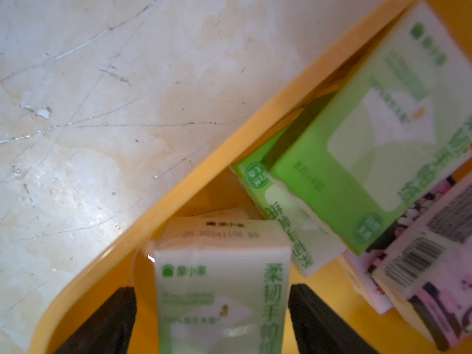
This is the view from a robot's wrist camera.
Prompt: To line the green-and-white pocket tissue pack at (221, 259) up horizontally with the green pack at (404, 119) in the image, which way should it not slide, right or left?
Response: left

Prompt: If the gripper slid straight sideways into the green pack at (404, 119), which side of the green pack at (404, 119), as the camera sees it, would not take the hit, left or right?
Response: right

